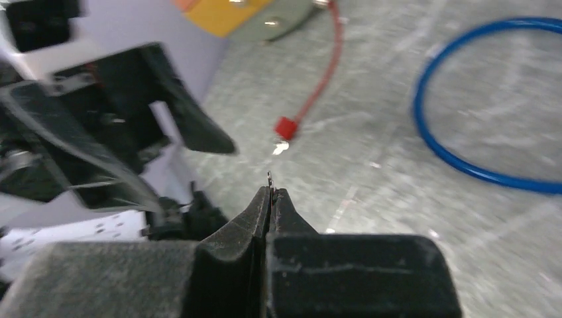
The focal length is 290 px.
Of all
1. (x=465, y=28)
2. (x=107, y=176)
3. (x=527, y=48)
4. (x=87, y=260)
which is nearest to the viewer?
(x=87, y=260)

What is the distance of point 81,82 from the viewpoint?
0.22 m

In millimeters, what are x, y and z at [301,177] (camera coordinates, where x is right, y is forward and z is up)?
(26, 482, -33)

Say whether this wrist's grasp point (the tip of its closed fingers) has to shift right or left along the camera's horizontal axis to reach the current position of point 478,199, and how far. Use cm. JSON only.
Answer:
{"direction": "right", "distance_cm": 21.4}

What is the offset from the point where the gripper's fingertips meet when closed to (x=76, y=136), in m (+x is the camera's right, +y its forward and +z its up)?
(-0.135, 0.043, 0.033)

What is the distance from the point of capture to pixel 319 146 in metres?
0.47

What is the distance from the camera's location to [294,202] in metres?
0.48

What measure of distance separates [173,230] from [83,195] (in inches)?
12.22

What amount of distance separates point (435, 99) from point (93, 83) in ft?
1.20

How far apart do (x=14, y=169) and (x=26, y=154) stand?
2.1 cm

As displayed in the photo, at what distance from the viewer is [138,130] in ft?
0.85

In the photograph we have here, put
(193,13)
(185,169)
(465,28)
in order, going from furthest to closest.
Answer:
(185,169)
(193,13)
(465,28)

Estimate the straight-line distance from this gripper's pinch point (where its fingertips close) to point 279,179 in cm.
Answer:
36.8

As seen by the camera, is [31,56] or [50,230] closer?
[31,56]

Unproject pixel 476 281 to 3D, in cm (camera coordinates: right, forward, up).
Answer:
(19.9, 29.7, -12.9)

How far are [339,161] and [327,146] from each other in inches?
1.33

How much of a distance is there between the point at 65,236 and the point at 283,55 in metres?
0.49

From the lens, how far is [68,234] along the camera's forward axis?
17.82 inches

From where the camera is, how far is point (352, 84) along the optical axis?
44.8 centimetres

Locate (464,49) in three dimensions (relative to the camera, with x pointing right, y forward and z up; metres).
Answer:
(0.217, 0.346, 0.132)

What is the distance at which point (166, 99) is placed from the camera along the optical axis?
254 mm

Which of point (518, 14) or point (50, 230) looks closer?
point (518, 14)

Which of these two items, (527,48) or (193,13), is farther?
(193,13)

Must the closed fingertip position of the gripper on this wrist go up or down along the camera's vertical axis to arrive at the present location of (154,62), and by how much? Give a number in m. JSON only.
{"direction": "up", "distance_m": 0.100}

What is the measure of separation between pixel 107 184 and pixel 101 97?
74 mm

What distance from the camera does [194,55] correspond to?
70.9cm

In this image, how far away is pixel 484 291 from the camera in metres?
0.29
